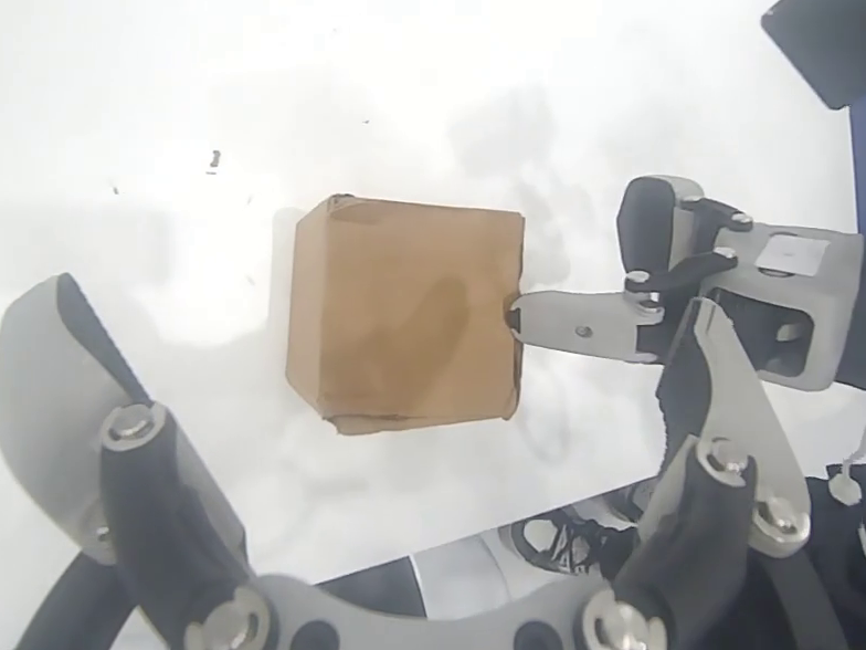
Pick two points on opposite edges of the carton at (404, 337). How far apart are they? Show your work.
True size ≈ 8.2 cm
Edge pixels: (400, 429), (410, 202)
Size in the image = √((410 - 400)² + (429 - 202)²) = 227 px
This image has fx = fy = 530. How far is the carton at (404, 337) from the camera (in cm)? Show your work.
Distance = focal length · true size / size in the image = 530 · 8.2 / 227 = 19.1 cm
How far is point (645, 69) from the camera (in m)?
0.353
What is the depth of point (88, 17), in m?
0.225
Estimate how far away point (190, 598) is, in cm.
6.2
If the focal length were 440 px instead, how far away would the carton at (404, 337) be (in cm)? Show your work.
Distance = focal length · true size / size in the image = 440 · 8.2 / 227 = 15.9 cm
